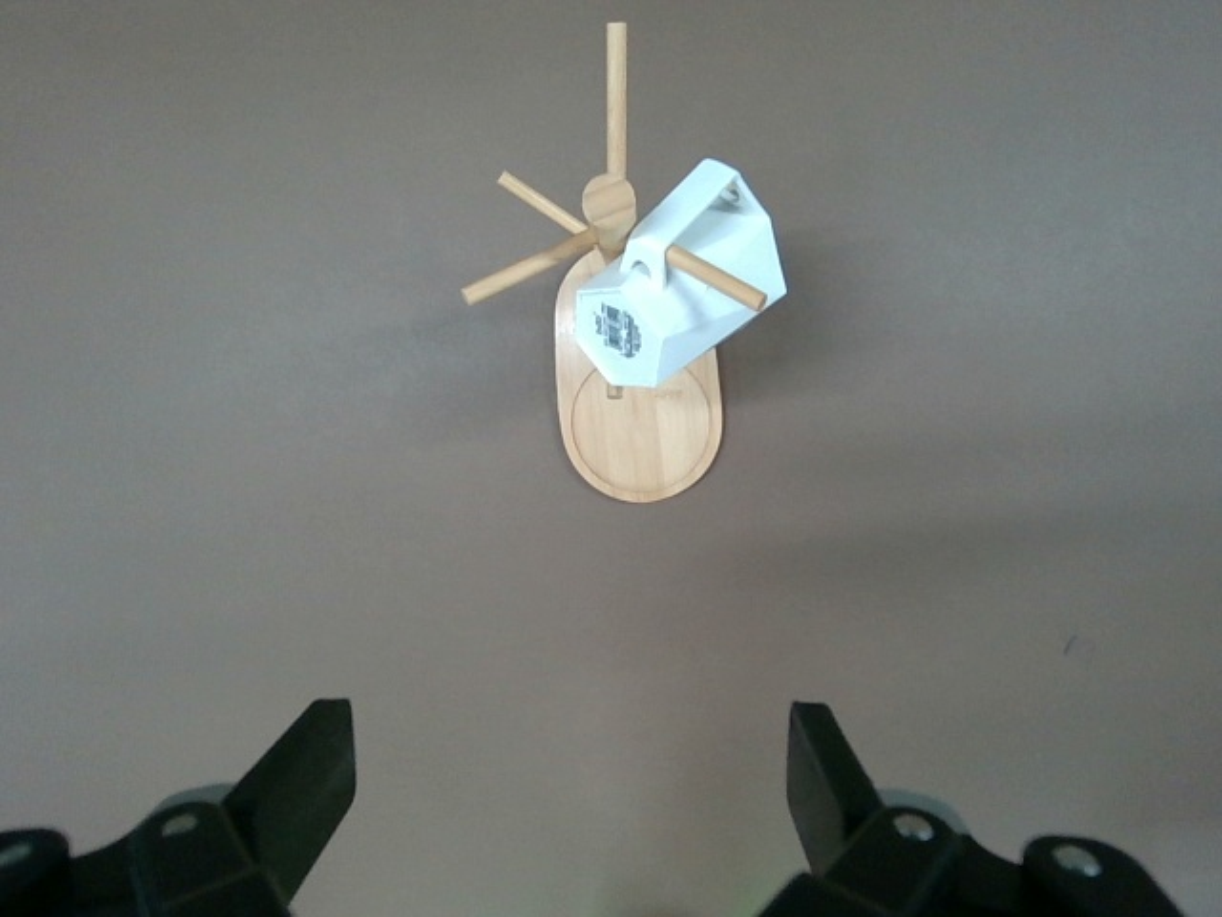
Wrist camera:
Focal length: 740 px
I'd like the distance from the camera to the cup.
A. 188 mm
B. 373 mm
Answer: B
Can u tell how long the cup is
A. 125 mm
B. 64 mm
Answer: A
